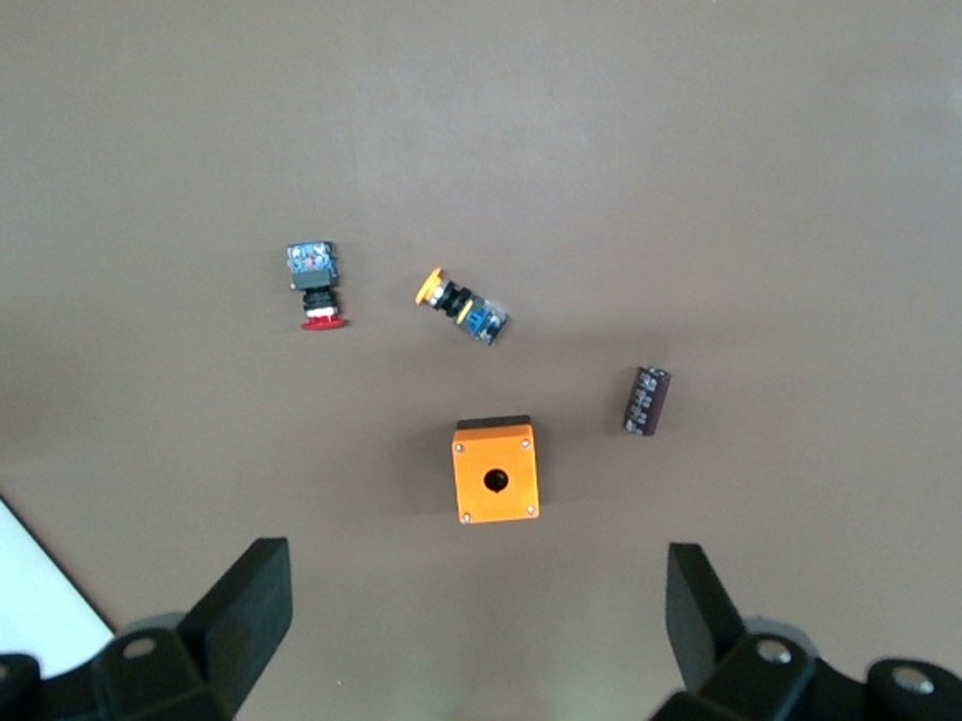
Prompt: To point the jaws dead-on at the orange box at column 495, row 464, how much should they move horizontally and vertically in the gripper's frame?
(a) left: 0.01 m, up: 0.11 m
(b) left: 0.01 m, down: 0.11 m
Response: (b) left: 0.01 m, down: 0.11 m

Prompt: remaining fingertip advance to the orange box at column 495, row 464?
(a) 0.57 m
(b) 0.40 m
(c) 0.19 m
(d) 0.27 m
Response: (b) 0.40 m

